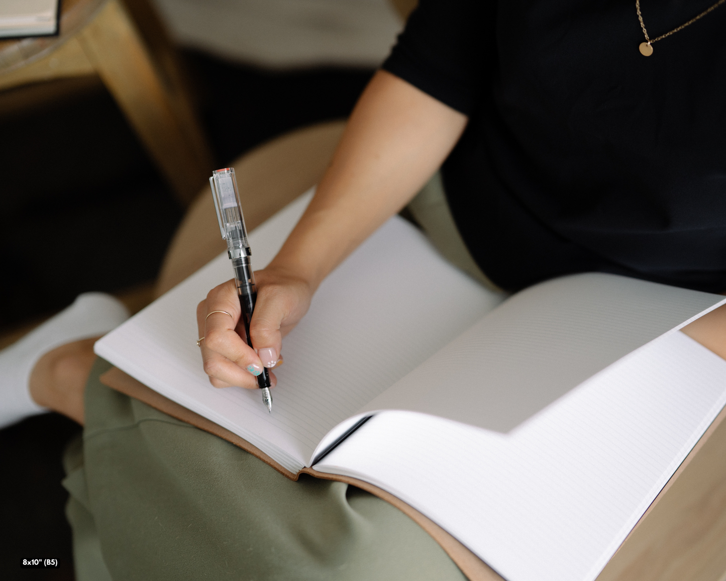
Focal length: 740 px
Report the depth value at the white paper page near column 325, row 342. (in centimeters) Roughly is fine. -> 50
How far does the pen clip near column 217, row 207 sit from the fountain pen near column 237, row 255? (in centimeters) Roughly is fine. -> 3
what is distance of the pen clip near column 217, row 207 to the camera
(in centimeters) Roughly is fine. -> 45
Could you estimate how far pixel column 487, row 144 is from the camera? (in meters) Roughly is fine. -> 0.53
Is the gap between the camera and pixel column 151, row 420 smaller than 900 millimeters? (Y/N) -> Y
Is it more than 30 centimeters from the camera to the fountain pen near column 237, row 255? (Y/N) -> Y
